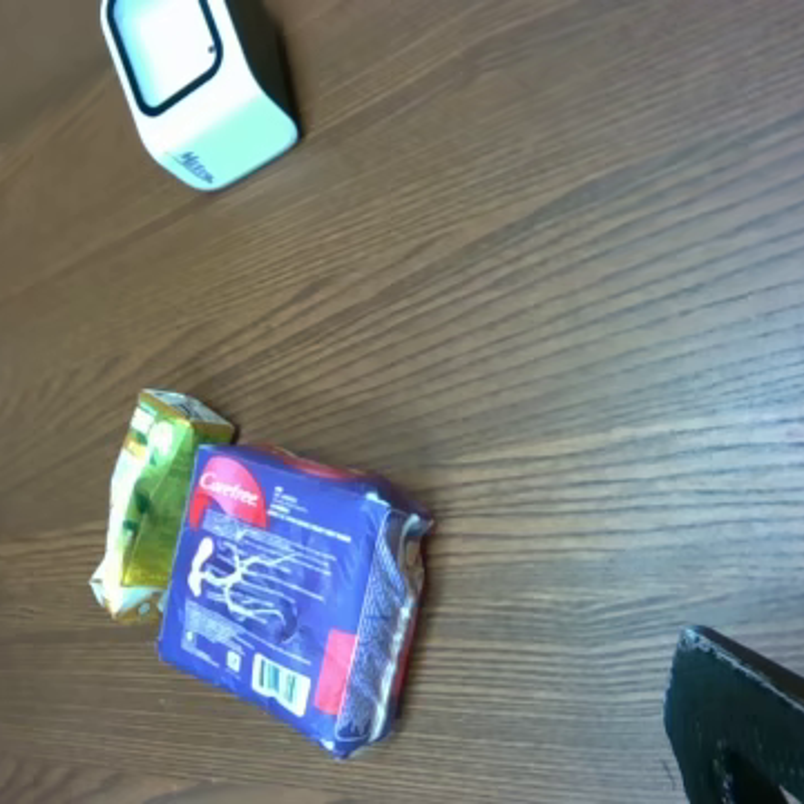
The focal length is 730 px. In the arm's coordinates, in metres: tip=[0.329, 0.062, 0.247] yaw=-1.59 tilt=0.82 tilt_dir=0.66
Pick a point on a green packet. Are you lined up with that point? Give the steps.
Green packet: at (177, 425)
Where the gripper would land if it went straight down: (657, 572)
Gap right in the picture ≈ -0.246 m
Gap up in the picture ≈ 0.076 m
Picture right, in the arm's axes = (cos(yaw), sin(yaw)) = (cos(-1.59), sin(-1.59)) = (-0.019, -1.000)
Picture up, in the arm's axes = (-sin(yaw), cos(yaw)) = (1.000, -0.019)
Move = gap right × picture right + gap up × picture up = -0.246 × (-0.019, -1.000) + 0.076 × (1.000, -0.019) = (0.081, 0.245) m
Target = tip + move = (0.329, 0.062) + (0.081, 0.245) = (0.410, 0.307) m
Distance to move = √(0.081² + 0.245²) = 0.258 m
Lined up (within 0.02 m)? 0.258 ≥ 0.02, so no
